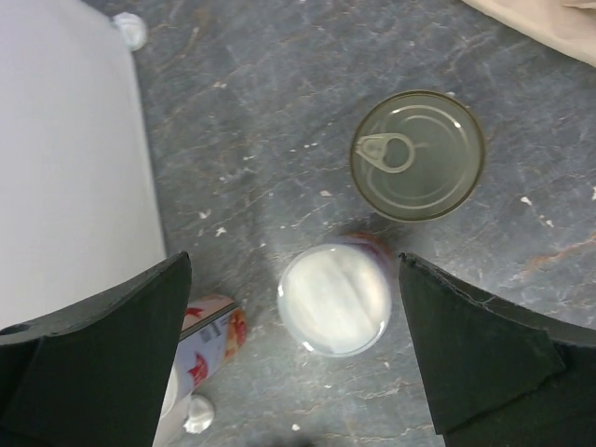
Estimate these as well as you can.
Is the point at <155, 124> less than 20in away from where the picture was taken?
yes

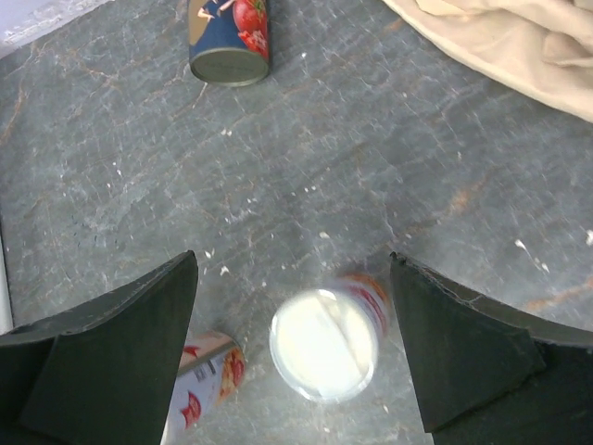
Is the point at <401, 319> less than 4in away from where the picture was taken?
no

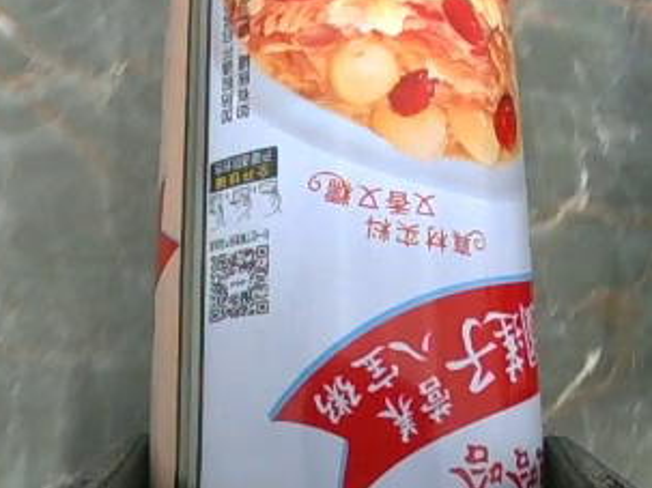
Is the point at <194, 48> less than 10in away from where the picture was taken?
yes

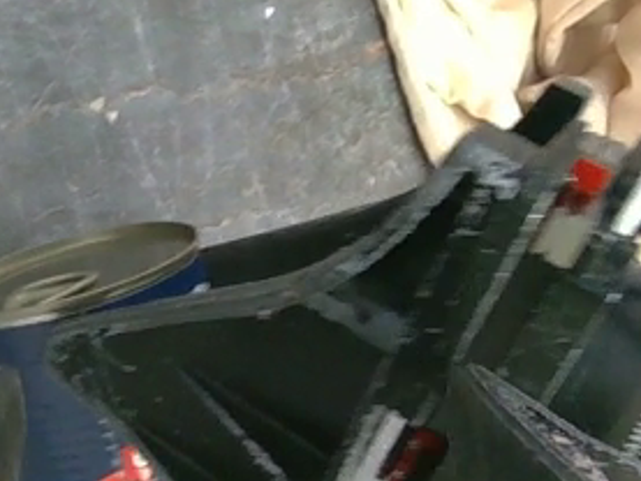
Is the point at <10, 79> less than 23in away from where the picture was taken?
yes

